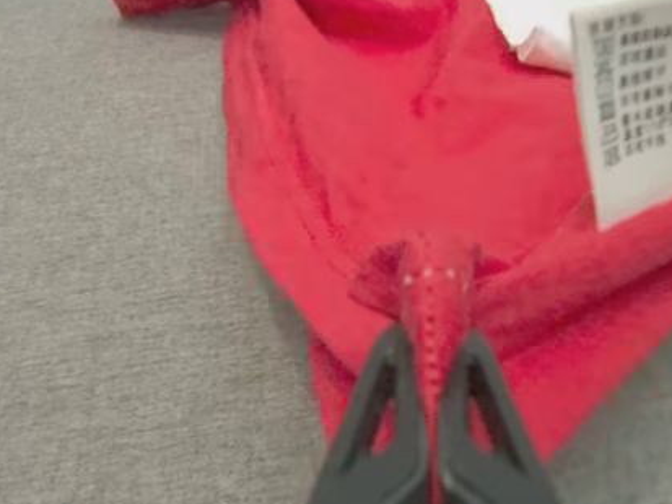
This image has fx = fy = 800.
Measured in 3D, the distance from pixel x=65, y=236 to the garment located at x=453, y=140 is 104 millimeters.
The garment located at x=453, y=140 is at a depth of 216 millimeters.
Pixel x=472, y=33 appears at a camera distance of 245 millimeters.
